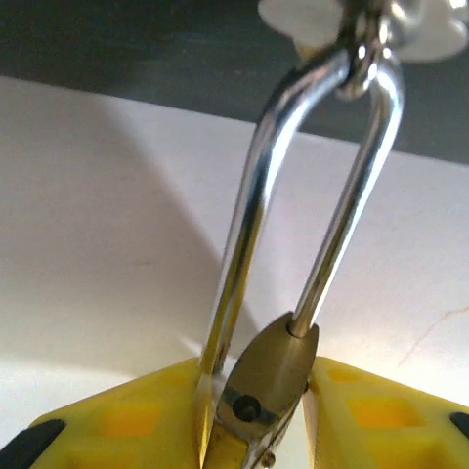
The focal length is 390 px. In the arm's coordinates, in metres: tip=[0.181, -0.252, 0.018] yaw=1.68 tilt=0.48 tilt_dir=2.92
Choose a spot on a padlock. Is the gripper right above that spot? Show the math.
Padlock: pixel (269, 375)
Going straight down, the gripper lands at: (256, 376)
Gap right in the picture ≈ 0.000 m
Gap up in the picture ≈ 0.005 m
Picture right, in the arm's axes = (cos(yaw), sin(yaw)) = (cos(1.68), sin(1.68)) = (-0.109, 0.994)
Picture up, in the arm's axes = (-sin(yaw), cos(yaw)) = (-0.994, -0.109)
Move = gap right · picture right + gap up · picture up = 0.000 · (-0.109, 0.994) + 0.005 · (-0.994, -0.109) = (-0.005, -0.001) m
Goal = tip + move = (0.181, -0.252) + (-0.005, -0.001) = (0.176, -0.253) m
Length of the move = √((-0.005)² + (-0.001)²) = 0.005 m
Lined up (within 0.02 m)? 0.005 < 0.02, so yes
